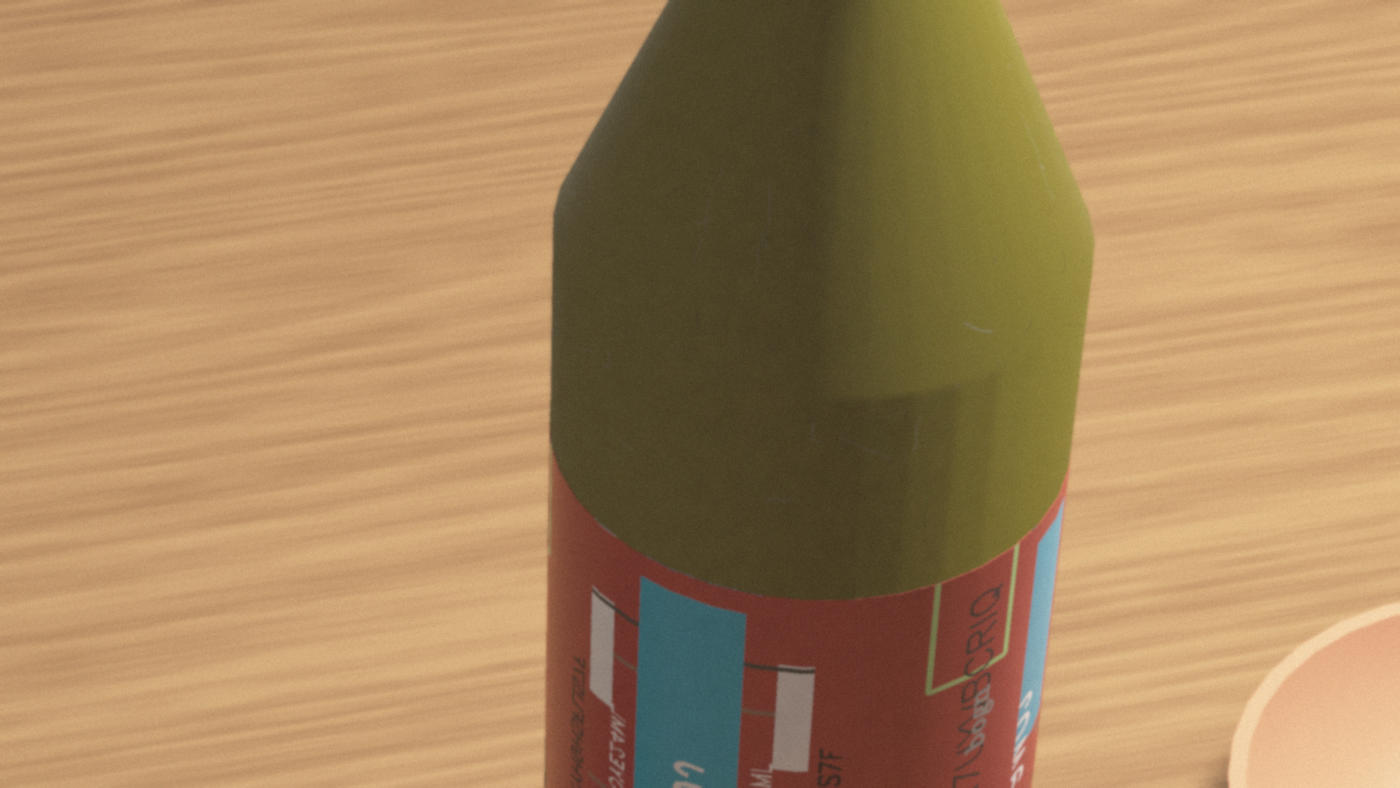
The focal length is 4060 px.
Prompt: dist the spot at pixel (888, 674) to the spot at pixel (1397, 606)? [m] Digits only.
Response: 0.204

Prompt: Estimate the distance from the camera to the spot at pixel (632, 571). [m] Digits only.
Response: 0.572

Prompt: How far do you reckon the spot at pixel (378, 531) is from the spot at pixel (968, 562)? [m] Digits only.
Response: 0.253

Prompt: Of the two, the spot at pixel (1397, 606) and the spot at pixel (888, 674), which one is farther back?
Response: spot at pixel (1397, 606)

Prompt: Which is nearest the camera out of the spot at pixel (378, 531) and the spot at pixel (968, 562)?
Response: spot at pixel (968, 562)

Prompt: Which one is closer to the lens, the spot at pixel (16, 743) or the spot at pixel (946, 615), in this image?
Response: spot at pixel (946, 615)

